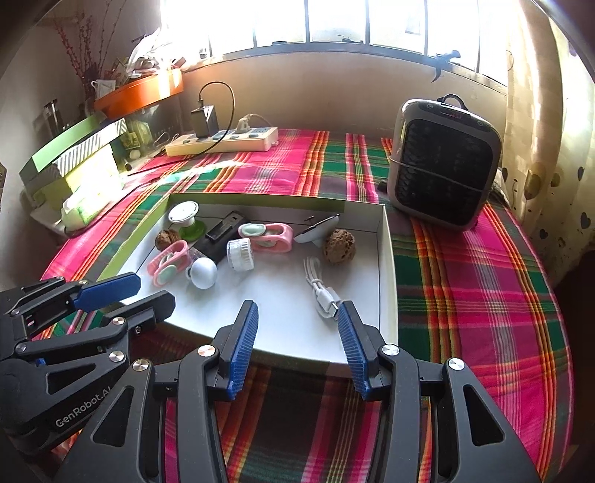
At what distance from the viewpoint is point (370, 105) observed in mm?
443

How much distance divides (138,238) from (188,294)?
0.295ft

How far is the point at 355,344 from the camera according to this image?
8.4 centimetres

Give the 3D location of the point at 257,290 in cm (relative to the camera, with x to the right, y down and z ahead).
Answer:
(-3.1, 3.4, 18.5)

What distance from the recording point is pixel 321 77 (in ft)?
1.41

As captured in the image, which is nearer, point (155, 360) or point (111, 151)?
point (155, 360)

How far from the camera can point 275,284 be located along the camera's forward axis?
0.617 feet

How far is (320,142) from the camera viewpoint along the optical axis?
414mm

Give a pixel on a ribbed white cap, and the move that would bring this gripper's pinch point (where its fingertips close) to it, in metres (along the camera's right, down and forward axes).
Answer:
(241, 253), offset (-0.045, -0.033, 0.052)

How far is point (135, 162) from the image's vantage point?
463mm

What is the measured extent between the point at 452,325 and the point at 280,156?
1.144 feet

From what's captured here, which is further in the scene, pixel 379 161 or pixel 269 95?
pixel 269 95

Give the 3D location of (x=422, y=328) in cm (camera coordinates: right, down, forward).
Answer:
(9.8, 6.2, 15.2)

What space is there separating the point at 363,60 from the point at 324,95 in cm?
13.4

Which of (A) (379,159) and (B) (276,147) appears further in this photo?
(B) (276,147)

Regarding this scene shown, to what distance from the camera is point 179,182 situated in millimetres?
334

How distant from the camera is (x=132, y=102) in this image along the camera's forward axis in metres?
0.36

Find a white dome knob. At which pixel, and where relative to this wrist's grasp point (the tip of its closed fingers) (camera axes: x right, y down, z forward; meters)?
(203, 273), offset (-0.075, -0.017, 0.045)

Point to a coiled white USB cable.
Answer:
[321,288]

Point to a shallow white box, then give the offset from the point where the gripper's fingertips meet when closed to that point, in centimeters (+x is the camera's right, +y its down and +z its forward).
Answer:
[279,282], offset (-1.5, -0.8, 6.0)

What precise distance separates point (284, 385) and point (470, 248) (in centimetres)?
23.6
